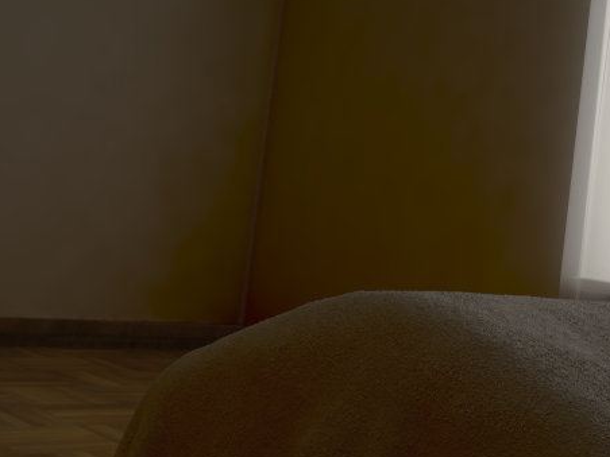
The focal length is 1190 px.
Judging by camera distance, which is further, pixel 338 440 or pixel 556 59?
pixel 556 59

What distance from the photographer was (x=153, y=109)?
178 inches

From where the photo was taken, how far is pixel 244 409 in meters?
1.44

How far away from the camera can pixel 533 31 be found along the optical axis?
12.2 feet

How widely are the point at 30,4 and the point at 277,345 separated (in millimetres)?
3074

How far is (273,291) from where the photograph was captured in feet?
15.4

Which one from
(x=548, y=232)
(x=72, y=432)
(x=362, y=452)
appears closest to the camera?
(x=362, y=452)

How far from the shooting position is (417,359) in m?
1.22

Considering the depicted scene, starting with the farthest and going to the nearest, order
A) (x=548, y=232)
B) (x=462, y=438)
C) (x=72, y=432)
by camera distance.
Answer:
(x=548, y=232) → (x=72, y=432) → (x=462, y=438)

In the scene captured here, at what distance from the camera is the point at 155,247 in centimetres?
458

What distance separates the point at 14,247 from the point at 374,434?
3.19m

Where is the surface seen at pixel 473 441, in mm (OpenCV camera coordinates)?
(160, 201, 1146)

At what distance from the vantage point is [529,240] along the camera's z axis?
3.67 metres

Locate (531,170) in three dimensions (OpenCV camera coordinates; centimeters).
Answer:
(70, -18, 368)

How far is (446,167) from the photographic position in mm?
3987

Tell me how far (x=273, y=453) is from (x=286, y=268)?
326 centimetres

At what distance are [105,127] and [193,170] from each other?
41 cm

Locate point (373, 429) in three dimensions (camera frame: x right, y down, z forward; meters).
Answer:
(0.07, 0.20, 1.24)

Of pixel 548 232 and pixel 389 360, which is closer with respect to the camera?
pixel 389 360

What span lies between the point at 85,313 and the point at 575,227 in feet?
6.20

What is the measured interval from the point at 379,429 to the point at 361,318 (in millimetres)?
128

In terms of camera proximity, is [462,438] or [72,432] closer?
[462,438]

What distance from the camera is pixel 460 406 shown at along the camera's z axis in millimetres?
1165
